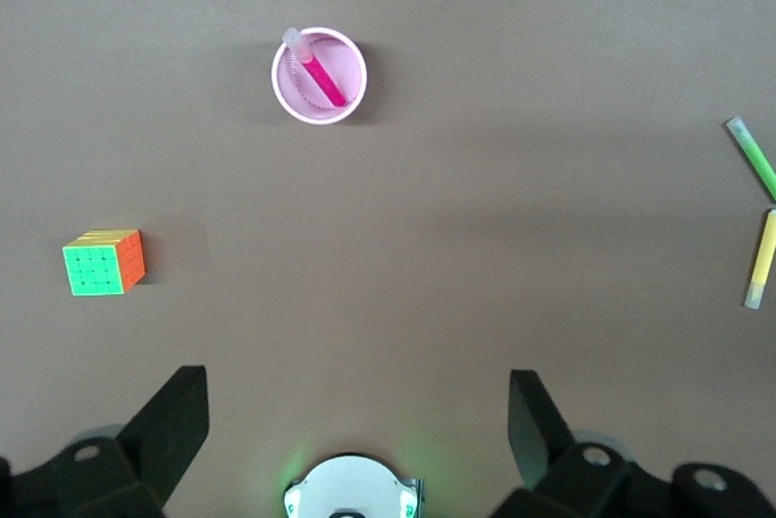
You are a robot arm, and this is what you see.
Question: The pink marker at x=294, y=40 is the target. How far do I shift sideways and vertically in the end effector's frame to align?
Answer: It's 77 mm left and 184 mm up.

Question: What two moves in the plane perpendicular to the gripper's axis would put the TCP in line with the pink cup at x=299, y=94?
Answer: It's 90 mm left and 148 mm up in the gripper's frame.

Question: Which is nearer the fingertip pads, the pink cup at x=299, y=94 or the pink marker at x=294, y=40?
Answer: That would be the pink marker.

